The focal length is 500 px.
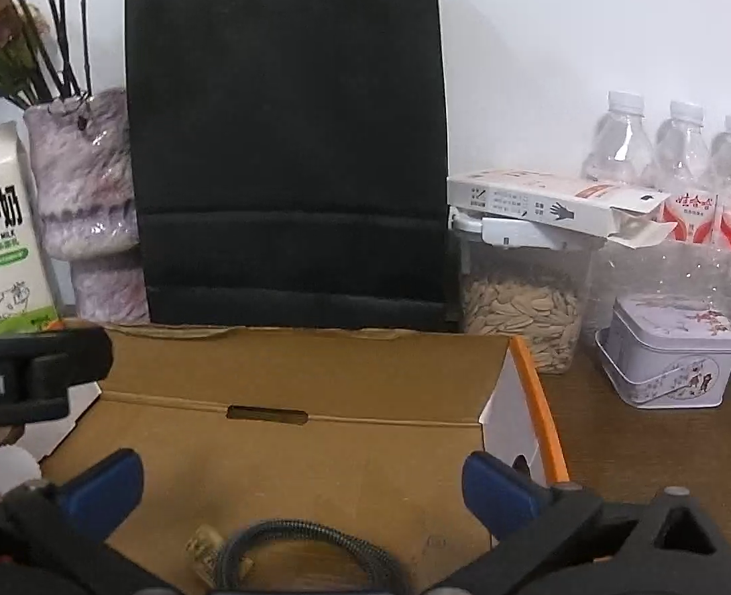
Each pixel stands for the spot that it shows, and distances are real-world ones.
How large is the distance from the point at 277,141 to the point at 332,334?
0.146 metres

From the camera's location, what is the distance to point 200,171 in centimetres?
36.2

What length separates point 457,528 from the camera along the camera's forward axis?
243 millimetres

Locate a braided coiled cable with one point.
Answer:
(304,544)

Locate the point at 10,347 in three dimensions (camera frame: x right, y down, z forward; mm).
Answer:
(-90, 11, 103)

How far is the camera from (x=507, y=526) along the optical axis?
0.102 metres

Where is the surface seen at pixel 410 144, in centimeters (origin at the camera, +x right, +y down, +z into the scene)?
(3.1, -10.1, 31.8)

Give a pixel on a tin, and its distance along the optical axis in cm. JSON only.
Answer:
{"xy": [669, 353], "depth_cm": 31.4}

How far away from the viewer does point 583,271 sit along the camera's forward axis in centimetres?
34.5

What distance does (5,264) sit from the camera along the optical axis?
375 mm

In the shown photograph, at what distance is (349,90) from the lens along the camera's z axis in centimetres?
31.4

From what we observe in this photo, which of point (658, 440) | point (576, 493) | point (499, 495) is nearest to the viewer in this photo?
point (576, 493)

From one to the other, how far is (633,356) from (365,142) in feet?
0.808

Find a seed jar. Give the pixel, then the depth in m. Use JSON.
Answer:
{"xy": [525, 315], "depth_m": 0.366}

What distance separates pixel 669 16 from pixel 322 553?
0.499 m

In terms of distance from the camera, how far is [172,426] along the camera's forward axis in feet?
1.055

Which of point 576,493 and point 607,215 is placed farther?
point 607,215

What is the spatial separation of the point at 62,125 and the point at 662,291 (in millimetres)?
529

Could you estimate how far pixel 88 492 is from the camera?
8.7cm

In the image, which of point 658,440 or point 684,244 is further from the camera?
point 684,244
